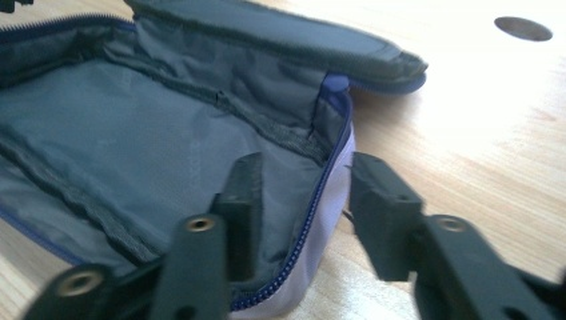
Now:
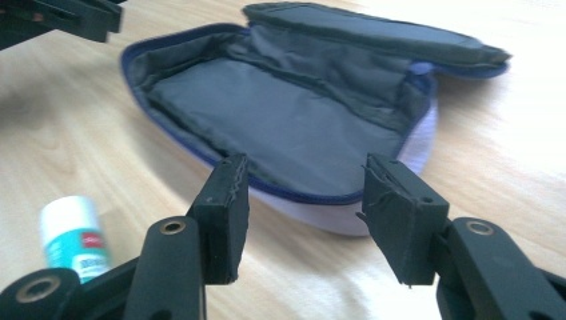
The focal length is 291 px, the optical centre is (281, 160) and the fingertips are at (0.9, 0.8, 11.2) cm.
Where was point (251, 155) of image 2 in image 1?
[122, 207]
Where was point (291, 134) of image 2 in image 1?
[183, 168]
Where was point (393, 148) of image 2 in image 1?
[311, 182]
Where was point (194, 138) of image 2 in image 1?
[31, 189]
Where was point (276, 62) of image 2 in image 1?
[169, 67]
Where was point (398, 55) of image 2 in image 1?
[311, 65]
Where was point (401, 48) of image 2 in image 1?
[313, 57]
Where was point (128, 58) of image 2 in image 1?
out of view
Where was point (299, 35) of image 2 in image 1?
[196, 34]
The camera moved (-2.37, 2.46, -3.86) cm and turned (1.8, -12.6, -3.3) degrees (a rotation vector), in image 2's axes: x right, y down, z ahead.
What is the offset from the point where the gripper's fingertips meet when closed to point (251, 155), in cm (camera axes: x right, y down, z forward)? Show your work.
Match in image 1: (122, 207)
Lens distortion: small
With the camera's turn undone = (122, 207) rotated by (-1.8, 12.6, 3.3) degrees = (194, 205)
Shift in x = 194 − 251 = -57 px
Pixels from centre = 194 − 281 = -87 px
Depth = (focal length × move right − pixels from centre × move ahead) ÷ shift = (291 × (-2.37) − (-87) × (-3.86)) ÷ (-57) = (-689.67 − 335.82) ÷ (-57) = -1025.49 ÷ (-57) = 18.0 cm
Right of the camera = (x − centre x) × depth ÷ focal length = (251 − 281) × 18.0 ÷ 291 = -1.9 cm
Down from the camera = (y − centre y) × depth ÷ focal length = (155 − 160) × 18.0 ÷ 291 = -0.3 cm
Offset = (right, down, depth) − fingertips = (-1.9, -0.3, 18.0) − (0.9, 0.8, 11.2) = (-2.8, -1.1, 6.8) cm
Is that point where the fingertips would close? no
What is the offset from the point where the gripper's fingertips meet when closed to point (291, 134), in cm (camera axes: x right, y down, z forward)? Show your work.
Match in image 1: (183, 168)
Lens distortion: small
With the camera's turn undone = (183, 168) rotated by (-1.8, 12.6, 3.3) degrees = (250, 173)
Shift in x = 250 − 291 = -41 px
Pixels from centre = 250 − 281 = -31 px
Depth = (focal length × move right − pixels from centre × move ahead) ÷ shift = (291 × (-2.37) − (-31) × (-3.86)) ÷ (-41) = (-689.67 − 119.66) ÷ (-41) = -809.33 ÷ (-41) = 19.7 cm
Right of the camera = (x − centre x) × depth ÷ focal length = (291 − 281) × 19.7 ÷ 291 = 0.7 cm
Down from the camera = (y − centre y) × depth ÷ focal length = (134 − 160) × 19.7 ÷ 291 = -1.8 cm
Offset = (right, down, depth) − fingertips = (0.7, -1.8, 19.7) − (0.9, 0.8, 11.2) = (-0.2, -2.6, 8.5) cm
Is that point where the fingertips would close? no
